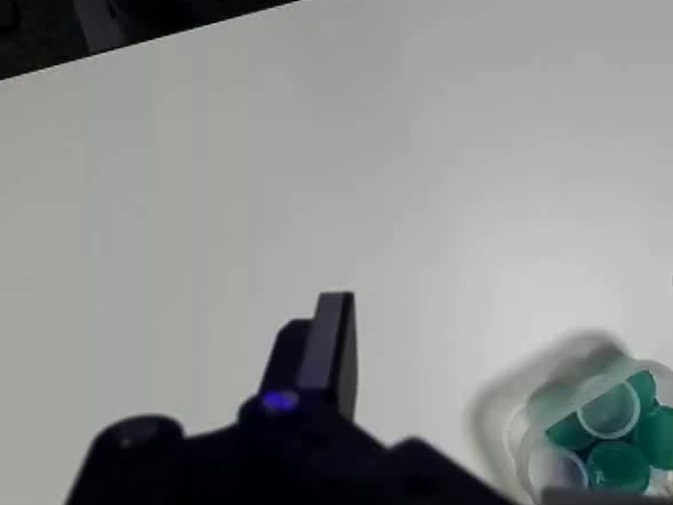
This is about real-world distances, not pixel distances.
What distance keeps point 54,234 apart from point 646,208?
1.216 feet

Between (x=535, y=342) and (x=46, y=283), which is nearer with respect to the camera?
(x=46, y=283)

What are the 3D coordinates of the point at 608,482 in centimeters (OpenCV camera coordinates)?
(17.6, 14.9, 49.6)

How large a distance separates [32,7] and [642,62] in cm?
106.4

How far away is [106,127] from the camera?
0.46m

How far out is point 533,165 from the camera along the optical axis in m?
0.49

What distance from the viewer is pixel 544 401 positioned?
20.19 inches

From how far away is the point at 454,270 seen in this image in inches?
19.53

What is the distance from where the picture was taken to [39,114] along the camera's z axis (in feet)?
1.49

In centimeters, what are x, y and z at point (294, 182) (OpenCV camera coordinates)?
(-2.5, -4.3, 47.6)

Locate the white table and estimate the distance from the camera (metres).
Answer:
(385, 149), 0.481 metres

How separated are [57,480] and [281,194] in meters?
0.21

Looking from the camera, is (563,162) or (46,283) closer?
(46,283)

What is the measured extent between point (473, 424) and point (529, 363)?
54 mm

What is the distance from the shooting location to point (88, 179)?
1.513ft

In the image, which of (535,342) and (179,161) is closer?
(179,161)

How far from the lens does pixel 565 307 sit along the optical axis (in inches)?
20.06

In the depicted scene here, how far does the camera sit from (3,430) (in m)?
0.47
